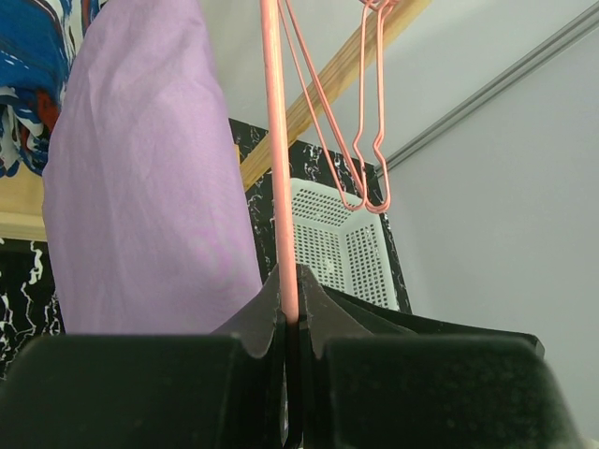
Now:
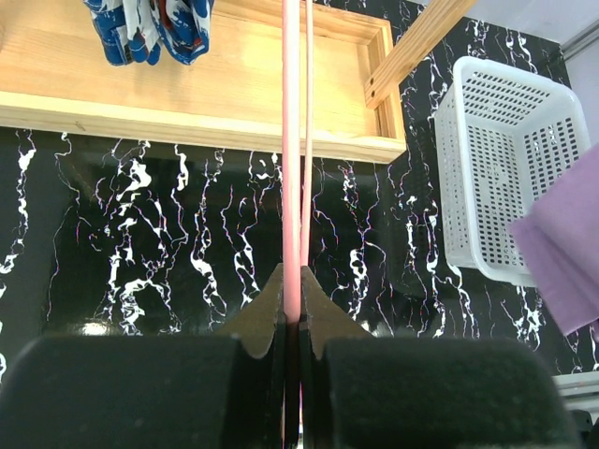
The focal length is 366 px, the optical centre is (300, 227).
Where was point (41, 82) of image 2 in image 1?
out of view
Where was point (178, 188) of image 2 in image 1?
[30, 282]
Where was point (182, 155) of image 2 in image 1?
[38, 251]
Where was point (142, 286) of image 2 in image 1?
out of view
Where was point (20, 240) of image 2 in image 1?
out of view
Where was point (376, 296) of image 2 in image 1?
hidden
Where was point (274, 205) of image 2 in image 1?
hidden
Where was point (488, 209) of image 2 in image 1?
hidden
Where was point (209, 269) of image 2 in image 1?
hidden
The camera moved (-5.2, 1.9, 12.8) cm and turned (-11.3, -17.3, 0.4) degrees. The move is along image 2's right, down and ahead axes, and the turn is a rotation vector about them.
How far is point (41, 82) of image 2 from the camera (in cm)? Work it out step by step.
In image 1: out of view, so can't triangulate
Estimated depth: about 44.7 cm
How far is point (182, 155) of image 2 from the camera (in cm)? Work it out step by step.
In image 1: (38, 251)
Lens distortion: small
Corrected for the turn = (38, 251) rotated by (11.3, 17.3, -0.4) degrees = (178, 181)
Parallax in y = 181 - 155 = 26 px
Pixels from centre = 181 - 227 = -46 px
Depth = (focal length * move down - pixels from centre * move ahead) / parallax = (366 * 1.9 - (-46) * 12.8) / 26 = (695.4 - (-588.8)) / 26 = 1284.2 / 26 = 49.4 cm
